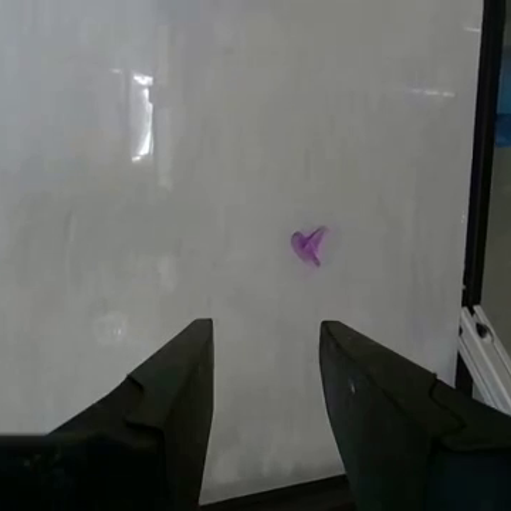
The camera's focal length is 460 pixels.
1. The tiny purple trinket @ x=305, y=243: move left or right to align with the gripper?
left
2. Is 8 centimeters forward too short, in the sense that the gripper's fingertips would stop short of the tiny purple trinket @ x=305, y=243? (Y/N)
Y
